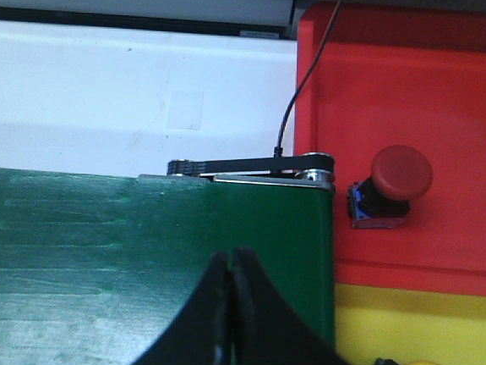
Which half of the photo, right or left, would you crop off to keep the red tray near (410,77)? Left.
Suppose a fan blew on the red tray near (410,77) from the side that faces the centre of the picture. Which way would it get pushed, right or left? Right.
